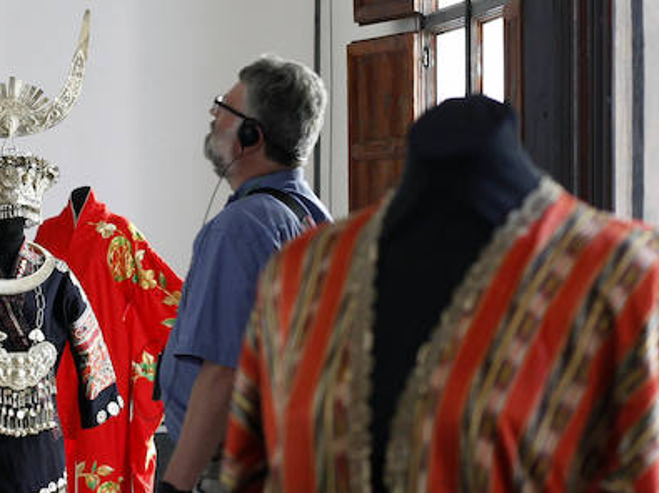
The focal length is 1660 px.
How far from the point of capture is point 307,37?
893 cm

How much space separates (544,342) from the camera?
1.59 metres

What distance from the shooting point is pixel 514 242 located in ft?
5.50

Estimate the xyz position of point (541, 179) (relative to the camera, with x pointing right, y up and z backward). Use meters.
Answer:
(0.22, 0.07, -1.76)

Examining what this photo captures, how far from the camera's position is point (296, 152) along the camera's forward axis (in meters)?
3.13

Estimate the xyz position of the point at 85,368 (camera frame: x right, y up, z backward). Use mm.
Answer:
(-702, -353, -4757)

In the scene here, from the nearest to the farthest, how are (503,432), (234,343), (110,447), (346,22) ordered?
(503,432) → (234,343) → (110,447) → (346,22)

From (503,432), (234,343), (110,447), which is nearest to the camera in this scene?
(503,432)

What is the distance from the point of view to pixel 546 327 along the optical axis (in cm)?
160

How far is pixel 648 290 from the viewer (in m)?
1.58

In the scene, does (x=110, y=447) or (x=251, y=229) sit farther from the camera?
(x=110, y=447)

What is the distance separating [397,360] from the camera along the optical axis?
5.48 feet

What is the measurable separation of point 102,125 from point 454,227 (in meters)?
7.32

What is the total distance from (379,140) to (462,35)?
0.65 m

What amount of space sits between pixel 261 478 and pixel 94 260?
4.40m

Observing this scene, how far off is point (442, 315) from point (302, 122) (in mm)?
1500

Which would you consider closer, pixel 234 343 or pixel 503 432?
pixel 503 432

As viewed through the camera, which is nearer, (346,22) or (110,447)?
(110,447)

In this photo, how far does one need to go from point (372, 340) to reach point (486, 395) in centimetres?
16

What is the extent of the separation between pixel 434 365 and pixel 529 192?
23cm

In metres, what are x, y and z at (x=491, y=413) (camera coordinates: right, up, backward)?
(0.15, -0.16, -1.57)

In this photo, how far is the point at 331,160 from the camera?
28.5 ft

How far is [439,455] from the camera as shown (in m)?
1.59
